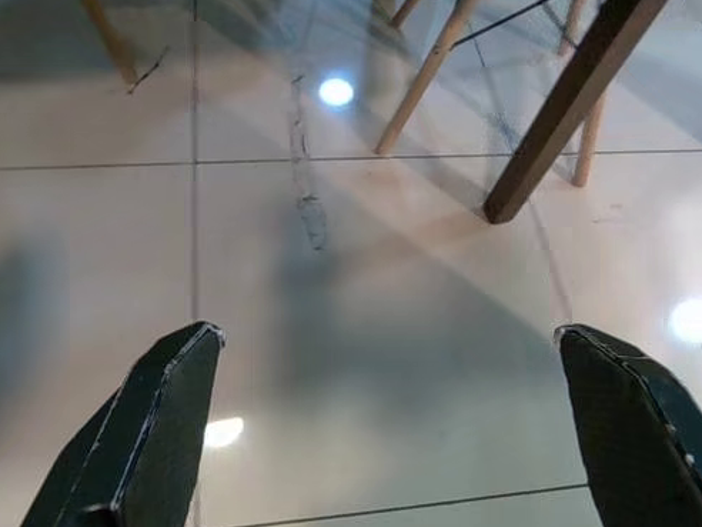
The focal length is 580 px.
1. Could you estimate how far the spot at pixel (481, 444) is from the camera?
83.0 cm
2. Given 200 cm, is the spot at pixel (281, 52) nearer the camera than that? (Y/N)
Y
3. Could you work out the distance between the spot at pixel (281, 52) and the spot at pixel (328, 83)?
12.5 cm
